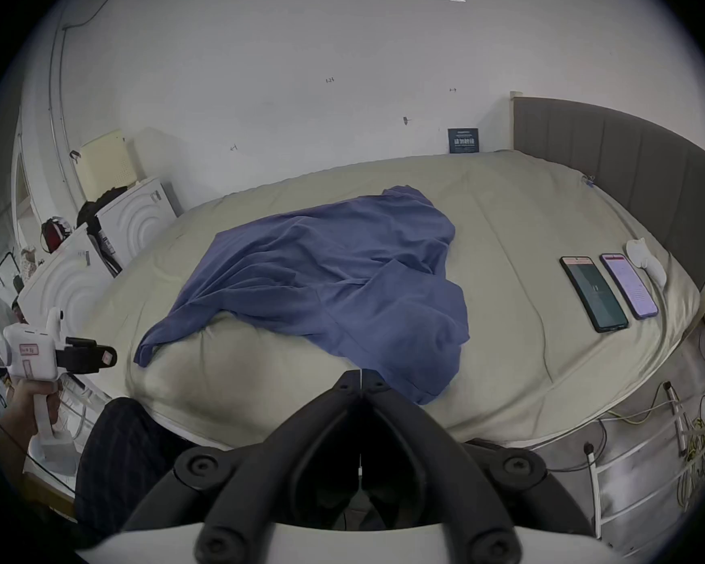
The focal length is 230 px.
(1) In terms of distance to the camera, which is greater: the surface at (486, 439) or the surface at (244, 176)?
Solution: In this photo, of the surface at (486, 439) and the surface at (244, 176), the more distant one is the surface at (244, 176).
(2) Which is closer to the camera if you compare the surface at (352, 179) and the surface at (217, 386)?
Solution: For the surface at (352, 179) versus the surface at (217, 386), closer to the camera is the surface at (217, 386).
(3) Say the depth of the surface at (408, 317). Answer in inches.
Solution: The distance between the camera and the surface at (408, 317) comes out to 10.4 inches.
